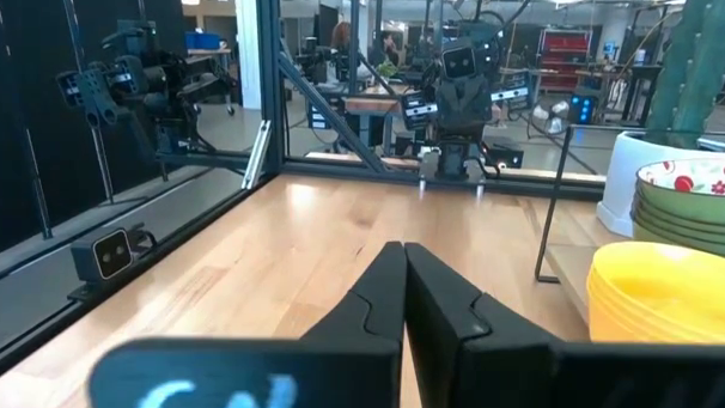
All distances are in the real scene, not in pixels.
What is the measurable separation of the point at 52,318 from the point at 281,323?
0.23 meters

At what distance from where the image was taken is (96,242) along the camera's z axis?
0.43 meters

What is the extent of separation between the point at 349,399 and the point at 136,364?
20 millimetres

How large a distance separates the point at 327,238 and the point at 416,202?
0.728 ft

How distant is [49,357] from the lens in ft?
1.15

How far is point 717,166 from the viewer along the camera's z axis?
0.40 metres

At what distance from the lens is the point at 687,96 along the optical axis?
21.51 inches

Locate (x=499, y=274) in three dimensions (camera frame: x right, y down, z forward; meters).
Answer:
(0.178, 0.091, 0.508)

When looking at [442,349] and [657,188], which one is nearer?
[442,349]

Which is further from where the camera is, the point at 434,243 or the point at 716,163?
the point at 434,243

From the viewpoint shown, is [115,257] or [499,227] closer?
[115,257]

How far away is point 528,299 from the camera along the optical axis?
0.46 metres

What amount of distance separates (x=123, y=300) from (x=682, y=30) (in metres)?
0.80

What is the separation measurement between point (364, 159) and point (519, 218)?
36.4cm

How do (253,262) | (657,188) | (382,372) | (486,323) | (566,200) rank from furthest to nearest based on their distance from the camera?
(566,200), (253,262), (657,188), (486,323), (382,372)

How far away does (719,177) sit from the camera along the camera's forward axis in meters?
0.39

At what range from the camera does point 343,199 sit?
0.75m

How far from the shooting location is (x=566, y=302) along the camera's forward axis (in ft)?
1.48

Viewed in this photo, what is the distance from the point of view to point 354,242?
1.926ft

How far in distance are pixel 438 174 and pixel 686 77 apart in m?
0.43

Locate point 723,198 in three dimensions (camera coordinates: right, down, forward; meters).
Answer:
(0.295, -0.005, 0.317)

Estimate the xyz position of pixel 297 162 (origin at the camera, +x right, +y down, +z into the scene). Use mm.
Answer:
(-159, -102, 966)

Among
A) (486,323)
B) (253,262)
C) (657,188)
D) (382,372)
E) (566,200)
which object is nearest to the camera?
(382,372)
